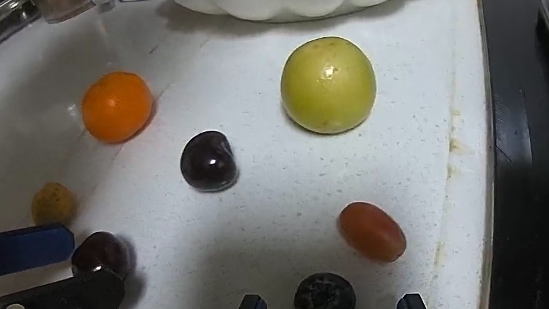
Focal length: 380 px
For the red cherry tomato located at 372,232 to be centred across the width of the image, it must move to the left.
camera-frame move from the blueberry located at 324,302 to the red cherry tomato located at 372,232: 1.8 cm right, 2.3 cm up and 1.5 cm forward
